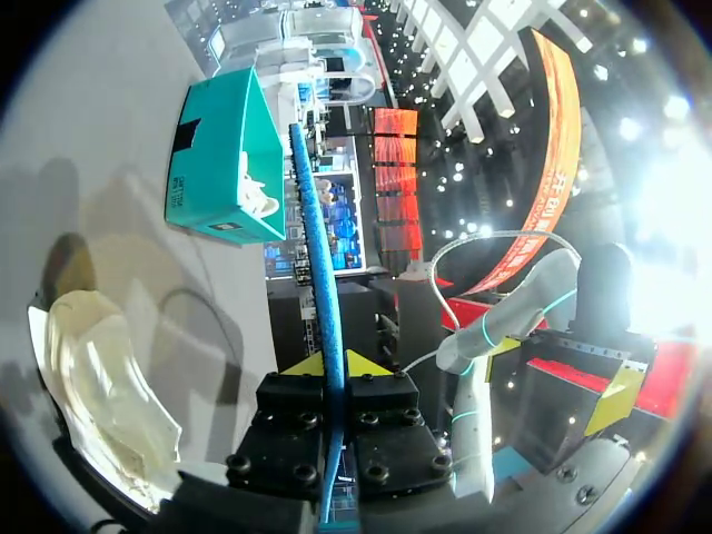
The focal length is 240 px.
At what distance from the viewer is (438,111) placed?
17.873ft

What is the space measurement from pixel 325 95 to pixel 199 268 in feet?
19.314

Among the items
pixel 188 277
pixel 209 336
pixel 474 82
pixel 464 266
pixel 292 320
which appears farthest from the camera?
pixel 464 266

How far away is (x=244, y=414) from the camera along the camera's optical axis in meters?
0.477

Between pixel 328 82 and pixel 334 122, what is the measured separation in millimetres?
1470

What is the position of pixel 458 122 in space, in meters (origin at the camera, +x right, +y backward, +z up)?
(2.911, -4.871, 3.785)

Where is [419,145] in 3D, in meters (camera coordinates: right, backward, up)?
(2.190, -6.310, 3.717)

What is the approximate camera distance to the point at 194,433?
0.256 m

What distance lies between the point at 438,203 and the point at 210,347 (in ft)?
22.739

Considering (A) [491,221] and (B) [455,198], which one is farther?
(B) [455,198]

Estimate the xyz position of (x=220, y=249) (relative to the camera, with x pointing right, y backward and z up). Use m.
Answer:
(-0.309, -0.510, 0.040)

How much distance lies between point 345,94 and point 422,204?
3769mm

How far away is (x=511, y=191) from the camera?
3924 millimetres

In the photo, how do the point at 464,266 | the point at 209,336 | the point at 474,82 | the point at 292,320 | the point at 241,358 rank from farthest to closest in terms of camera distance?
1. the point at 464,266
2. the point at 474,82
3. the point at 292,320
4. the point at 241,358
5. the point at 209,336

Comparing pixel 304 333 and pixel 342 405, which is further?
pixel 304 333

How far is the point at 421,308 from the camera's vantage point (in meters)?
2.419

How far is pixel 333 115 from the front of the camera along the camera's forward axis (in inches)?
231.10

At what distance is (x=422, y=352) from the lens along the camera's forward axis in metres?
2.451

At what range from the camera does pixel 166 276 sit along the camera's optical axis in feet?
0.953

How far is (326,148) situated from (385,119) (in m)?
2.068

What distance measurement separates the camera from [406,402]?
82 millimetres

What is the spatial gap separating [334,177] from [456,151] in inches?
138.05

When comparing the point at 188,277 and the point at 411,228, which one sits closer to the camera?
the point at 188,277
